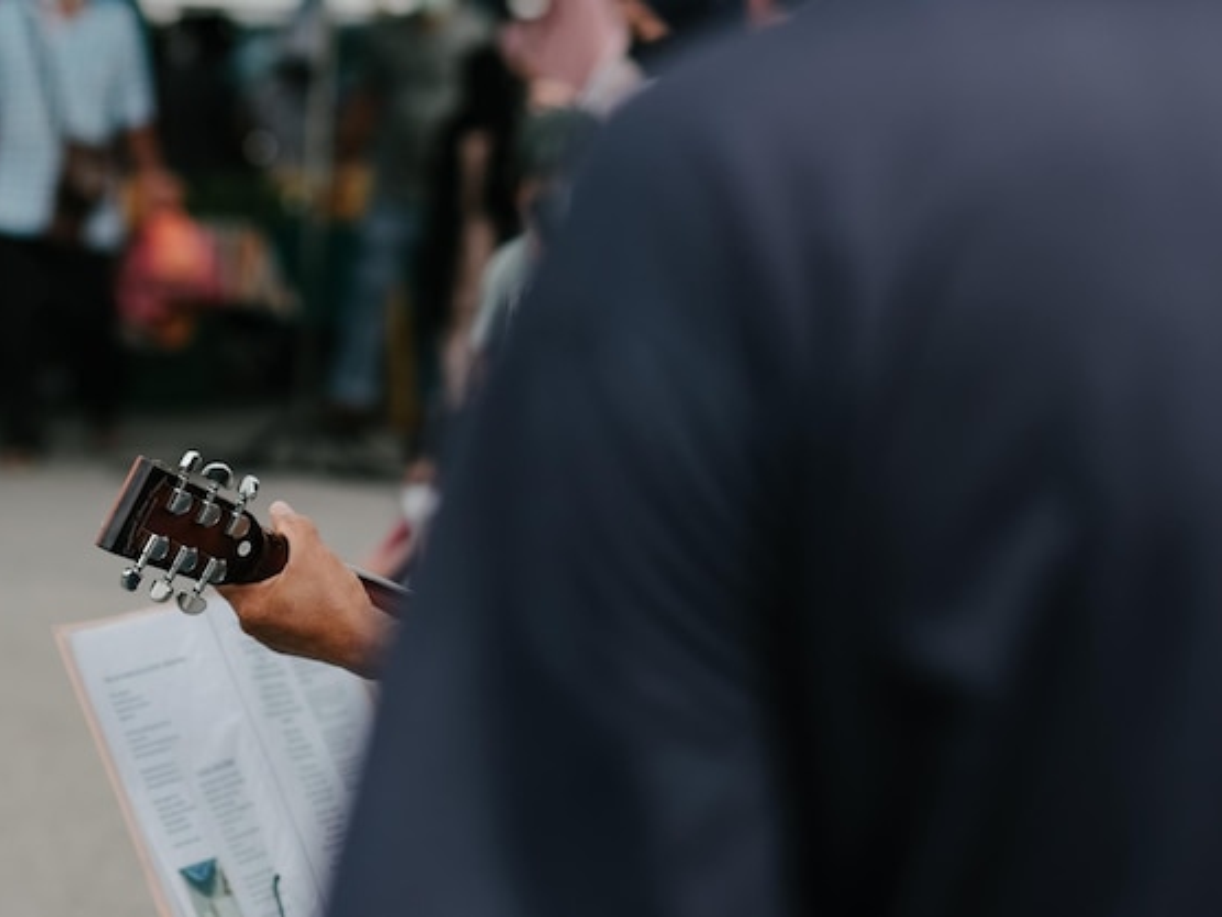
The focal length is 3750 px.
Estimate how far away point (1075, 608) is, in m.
2.238
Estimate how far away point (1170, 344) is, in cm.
223.7
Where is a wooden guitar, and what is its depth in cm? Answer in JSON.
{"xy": [201, 535], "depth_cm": 292.0}
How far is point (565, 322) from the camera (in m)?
2.238
